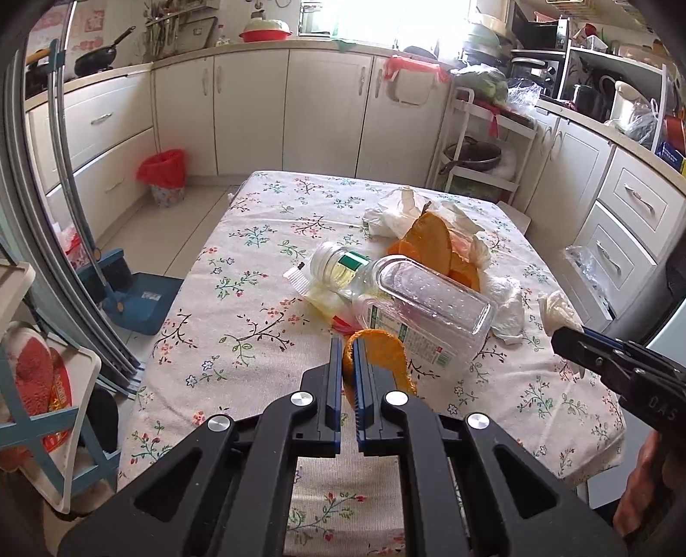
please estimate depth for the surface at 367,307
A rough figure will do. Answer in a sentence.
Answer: The scene depth at the surface at 367,307 is 0.20 m.
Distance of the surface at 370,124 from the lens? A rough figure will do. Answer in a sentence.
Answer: The surface at 370,124 sits 1.08 m from the camera.
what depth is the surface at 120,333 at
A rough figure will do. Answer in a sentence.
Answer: The z-distance from the camera to the surface at 120,333 is 0.59 m.
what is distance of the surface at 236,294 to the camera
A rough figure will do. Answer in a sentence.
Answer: The scene depth at the surface at 236,294 is 0.24 m.
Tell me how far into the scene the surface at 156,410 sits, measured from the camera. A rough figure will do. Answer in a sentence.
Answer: In this image, the depth of the surface at 156,410 is roughly 0.14 m.
